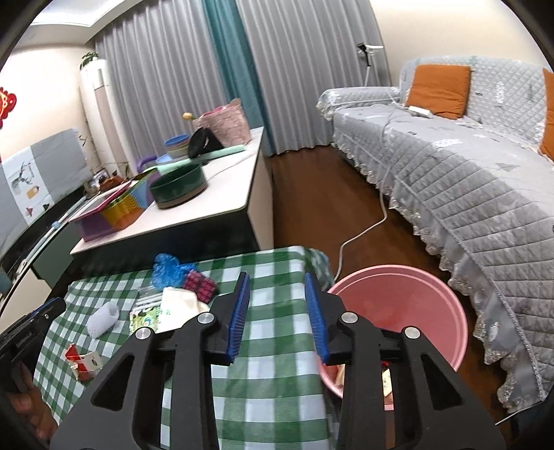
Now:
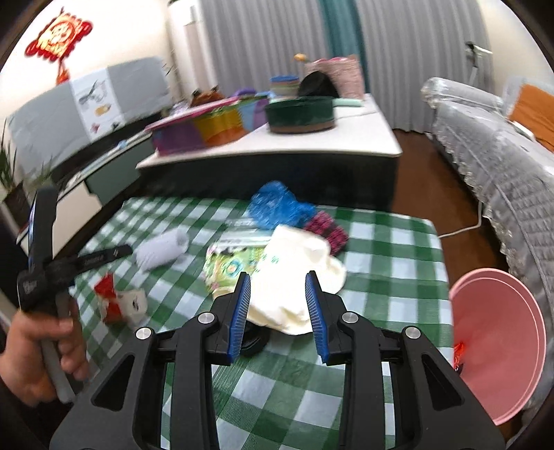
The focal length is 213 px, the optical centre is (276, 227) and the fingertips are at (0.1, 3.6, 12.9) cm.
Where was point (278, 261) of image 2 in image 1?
[170, 313]
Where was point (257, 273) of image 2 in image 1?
[159, 324]
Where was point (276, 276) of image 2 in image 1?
[171, 323]
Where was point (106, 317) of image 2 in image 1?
[79, 376]
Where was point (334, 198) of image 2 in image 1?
[213, 251]
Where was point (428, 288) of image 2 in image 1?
[283, 308]
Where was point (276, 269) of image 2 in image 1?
[170, 318]
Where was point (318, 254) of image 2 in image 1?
[191, 302]
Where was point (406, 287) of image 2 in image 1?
[264, 312]
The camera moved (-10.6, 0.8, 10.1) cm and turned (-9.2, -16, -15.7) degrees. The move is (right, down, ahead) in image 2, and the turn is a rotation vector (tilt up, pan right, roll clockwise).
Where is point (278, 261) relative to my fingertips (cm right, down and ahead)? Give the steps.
Match in image 1: (170, 313)
Lens distortion: too large to triangulate
Depth ≈ 23.8 cm
Right of the camera = (x - centre x) * depth / focal length = (278 - 276) * 23.8 / 213 = 0.2 cm
Down from the camera = (y - centre y) * depth / focal length = (261 - 227) * 23.8 / 213 = 3.8 cm
From the fingertips = (right, down, depth) - fingertips = (0.2, 3.8, 23.8) - (0.1, 3.6, 12.9) = (0.1, 0.2, 10.9) cm
Would the fingertips close on that exact spot? no
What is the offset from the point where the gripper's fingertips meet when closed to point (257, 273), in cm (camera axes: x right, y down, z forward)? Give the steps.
Match in image 1: (159, 324)
Lens distortion: too large to triangulate
Depth ≈ 23.6 cm
Right of the camera ≈ -2.2 cm
Down from the camera ≈ 5.3 cm
From the fingertips = (right, down, depth) - fingertips = (-2.2, 5.3, 23.6) - (0.1, 3.6, 12.9) = (-2.3, 1.7, 10.7) cm
Would the fingertips close on that exact spot? no
